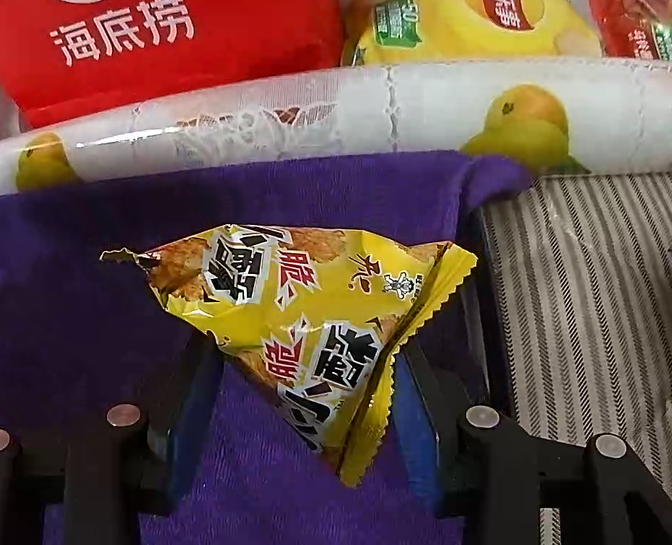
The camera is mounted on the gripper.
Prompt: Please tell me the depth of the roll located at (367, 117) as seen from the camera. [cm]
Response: ~18.2 centimetres.

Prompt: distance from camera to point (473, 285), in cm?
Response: ~16.6 centimetres.

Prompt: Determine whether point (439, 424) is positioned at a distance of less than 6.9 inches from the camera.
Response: Yes.

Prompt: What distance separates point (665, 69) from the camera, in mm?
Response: ~163 millimetres.

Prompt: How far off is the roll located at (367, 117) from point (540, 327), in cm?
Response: ~11.8 centimetres.

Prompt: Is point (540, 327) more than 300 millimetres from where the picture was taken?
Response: No.

